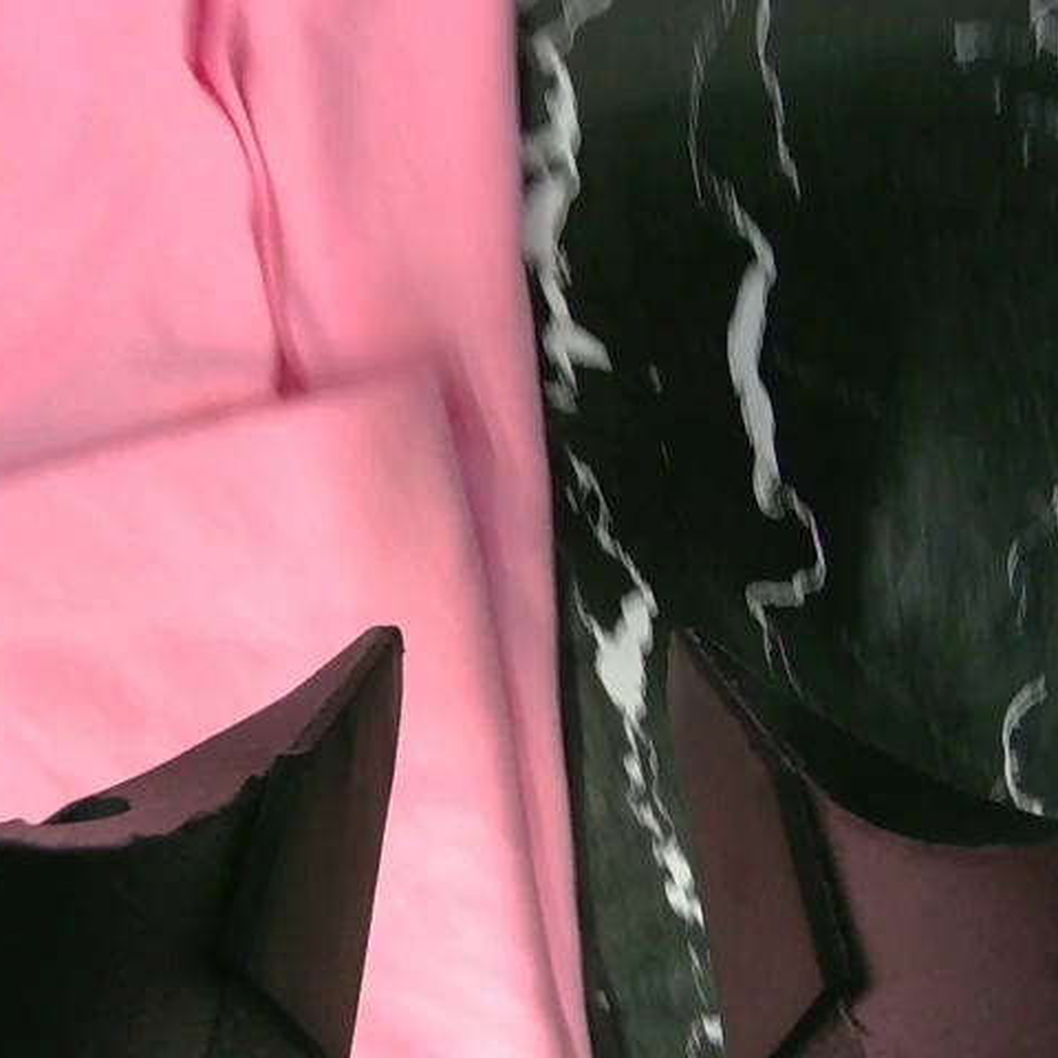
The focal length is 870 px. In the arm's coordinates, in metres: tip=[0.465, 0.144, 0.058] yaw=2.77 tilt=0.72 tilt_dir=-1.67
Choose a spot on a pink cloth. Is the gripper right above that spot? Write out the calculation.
Pink cloth: pixel (124, 221)
Spot straight below the gripper: (582, 588)
Gap right in the picture ≈ -0.101 m
Gap up in the picture ≈ 0.082 m
Picture right, in the arm's axes = (cos(yaw), sin(yaw)) = (cos(2.77), sin(2.77)) = (-0.932, 0.363)
Picture up, in the arm's axes = (-sin(yaw), cos(yaw)) = (-0.363, -0.932)
Move = gap right × picture right + gap up × picture up = -0.101 × (-0.932, 0.363) + 0.082 × (-0.363, -0.932) = (0.064, -0.113) m
New position = tip + move = (0.465, 0.144) + (0.064, -0.113) = (0.529, 0.031) m
Distance to move = √(0.064² + (-0.113)²) = 0.130 m
Lined up (within 0.02 m)? 0.130 ≥ 0.02, so no
